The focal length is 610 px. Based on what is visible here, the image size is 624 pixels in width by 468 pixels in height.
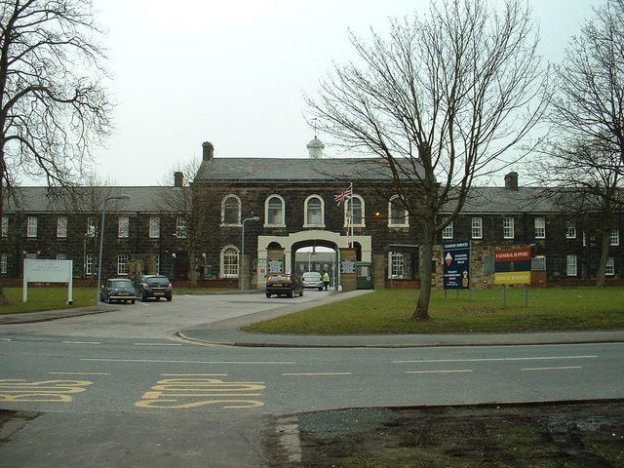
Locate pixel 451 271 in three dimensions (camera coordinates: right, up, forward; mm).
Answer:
(6861, -1841, 29844)

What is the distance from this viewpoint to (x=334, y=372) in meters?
11.2

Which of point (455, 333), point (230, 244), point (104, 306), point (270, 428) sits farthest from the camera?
point (230, 244)

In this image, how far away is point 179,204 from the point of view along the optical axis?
190 ft

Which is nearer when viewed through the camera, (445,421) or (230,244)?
(445,421)

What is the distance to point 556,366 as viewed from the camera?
11.7 meters

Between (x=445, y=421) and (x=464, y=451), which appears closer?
(x=464, y=451)

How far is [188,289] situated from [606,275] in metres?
42.4

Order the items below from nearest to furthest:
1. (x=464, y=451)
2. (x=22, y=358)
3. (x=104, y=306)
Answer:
(x=464, y=451), (x=22, y=358), (x=104, y=306)

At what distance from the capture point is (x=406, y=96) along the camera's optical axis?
2006 cm

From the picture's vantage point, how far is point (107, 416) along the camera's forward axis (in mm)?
7605

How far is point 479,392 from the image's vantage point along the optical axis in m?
9.05

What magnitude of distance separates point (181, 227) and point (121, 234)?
31.6ft

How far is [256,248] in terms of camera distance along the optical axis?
5878cm

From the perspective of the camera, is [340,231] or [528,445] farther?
[340,231]

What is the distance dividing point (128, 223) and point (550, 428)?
6086 cm

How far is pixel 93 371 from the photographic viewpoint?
11.2 metres

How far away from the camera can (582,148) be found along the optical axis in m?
22.3

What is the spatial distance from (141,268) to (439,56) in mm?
45372

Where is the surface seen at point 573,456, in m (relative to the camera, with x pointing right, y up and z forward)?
(2.40, -2.04, 5.57)

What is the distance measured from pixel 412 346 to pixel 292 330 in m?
4.41

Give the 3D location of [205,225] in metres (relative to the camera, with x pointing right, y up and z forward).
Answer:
(-9.71, 0.75, 55.38)

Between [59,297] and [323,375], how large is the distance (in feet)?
99.0
